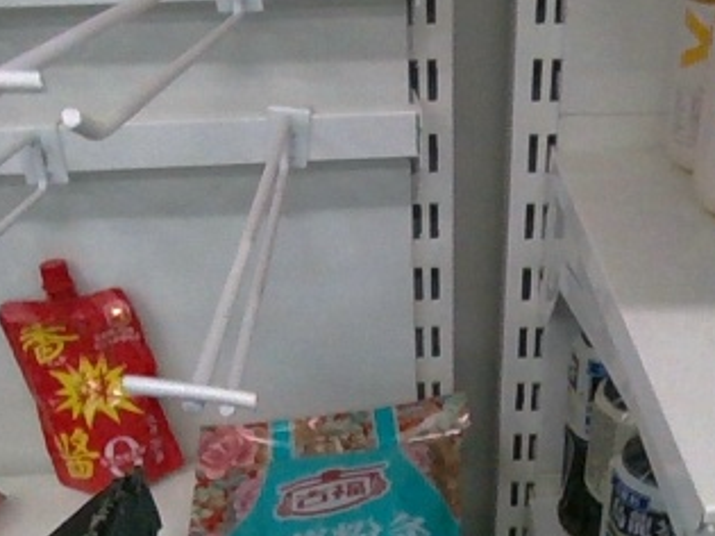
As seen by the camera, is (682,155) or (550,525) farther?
(550,525)

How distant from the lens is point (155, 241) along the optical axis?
612 millimetres

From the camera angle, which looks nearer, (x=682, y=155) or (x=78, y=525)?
(x=78, y=525)

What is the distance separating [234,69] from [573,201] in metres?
0.214

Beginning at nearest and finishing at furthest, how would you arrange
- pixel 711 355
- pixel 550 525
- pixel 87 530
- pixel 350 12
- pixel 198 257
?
pixel 87 530 < pixel 711 355 < pixel 350 12 < pixel 198 257 < pixel 550 525

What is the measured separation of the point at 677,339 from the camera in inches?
15.09

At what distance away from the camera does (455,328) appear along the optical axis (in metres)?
0.673

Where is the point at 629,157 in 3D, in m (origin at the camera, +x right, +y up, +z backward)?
(0.171, 0.069, -0.568)

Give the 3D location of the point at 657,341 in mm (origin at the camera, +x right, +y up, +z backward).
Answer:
(128, -32, -382)

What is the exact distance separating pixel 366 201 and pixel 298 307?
9.2 centimetres

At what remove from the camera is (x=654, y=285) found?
425 mm

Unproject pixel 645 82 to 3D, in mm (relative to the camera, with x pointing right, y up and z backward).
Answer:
(181, 116, -567)

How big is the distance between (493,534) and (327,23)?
0.433 metres

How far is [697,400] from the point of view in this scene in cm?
34.3

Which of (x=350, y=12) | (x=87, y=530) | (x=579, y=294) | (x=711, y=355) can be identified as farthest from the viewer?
(x=350, y=12)

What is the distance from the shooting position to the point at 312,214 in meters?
0.610

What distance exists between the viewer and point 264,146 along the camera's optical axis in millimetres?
561

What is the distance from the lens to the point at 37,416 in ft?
2.209

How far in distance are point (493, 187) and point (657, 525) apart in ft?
0.825

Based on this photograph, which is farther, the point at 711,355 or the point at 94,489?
the point at 94,489

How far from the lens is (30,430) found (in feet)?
2.225

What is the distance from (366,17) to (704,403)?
316 mm

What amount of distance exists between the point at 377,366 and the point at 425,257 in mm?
91
